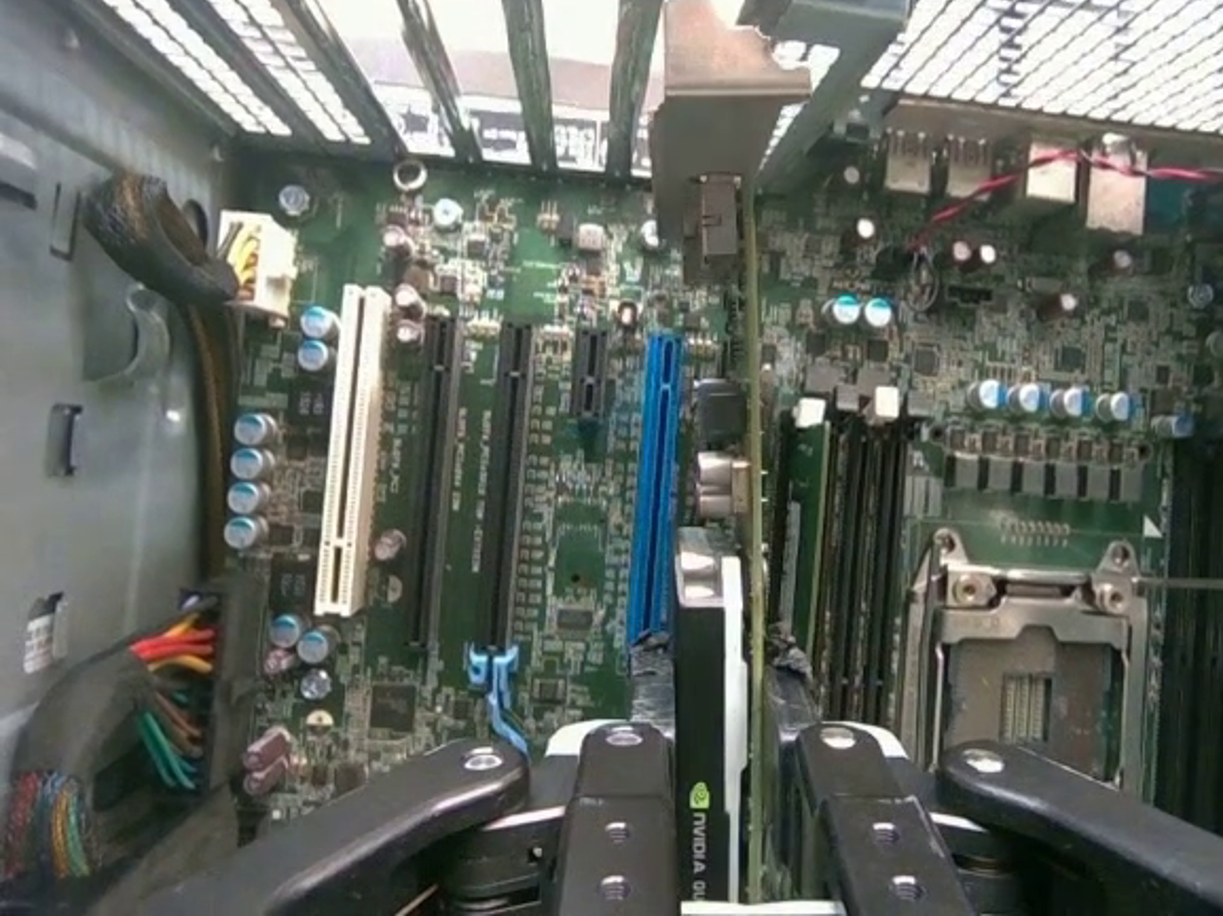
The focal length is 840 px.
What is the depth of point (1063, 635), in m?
0.244
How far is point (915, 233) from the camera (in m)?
0.247
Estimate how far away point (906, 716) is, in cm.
24.0
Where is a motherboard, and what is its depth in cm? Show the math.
Position in the image: (491, 381)
Edge pixels: (230, 491), (1169, 472)
Size in the image = sqrt((1169 - 230)^2 + (491 - 472)^2) = 939 px
True size ≈ 27.1 cm
Depth = focal length * true size / size in the image = 840 * 27.1 / 939 = 24.2 cm
